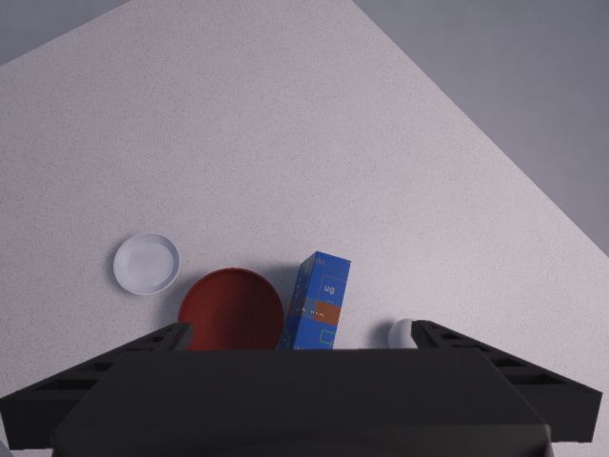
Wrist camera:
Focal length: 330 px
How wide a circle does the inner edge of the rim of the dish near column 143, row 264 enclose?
75 millimetres
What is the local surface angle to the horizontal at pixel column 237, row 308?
0 degrees
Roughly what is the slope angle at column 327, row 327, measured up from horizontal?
0 degrees
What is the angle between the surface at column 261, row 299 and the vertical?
59 degrees
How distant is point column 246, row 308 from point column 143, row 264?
145 millimetres
